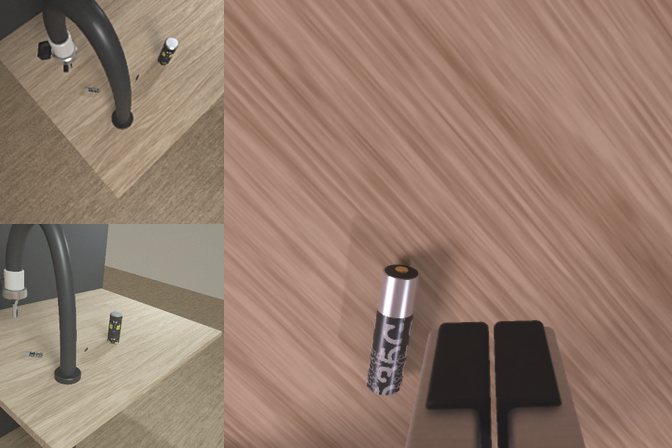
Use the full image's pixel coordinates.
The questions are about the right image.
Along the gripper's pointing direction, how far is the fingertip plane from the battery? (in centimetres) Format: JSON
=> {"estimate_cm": 11.9}
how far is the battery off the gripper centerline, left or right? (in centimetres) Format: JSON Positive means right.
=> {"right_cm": -4.6}
